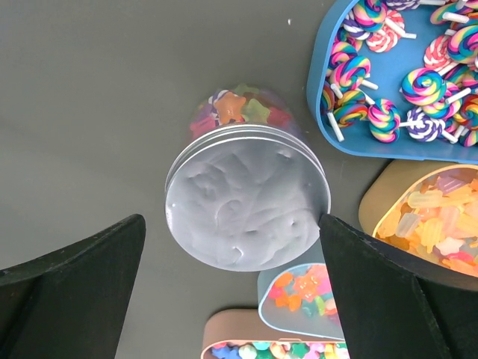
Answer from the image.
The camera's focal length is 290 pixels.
remaining end effector advance to the metal lid near (248, 194): 0.2 inches
fingertip-to-metal lid near (248, 194) lateral offset: Right 0.3 inches
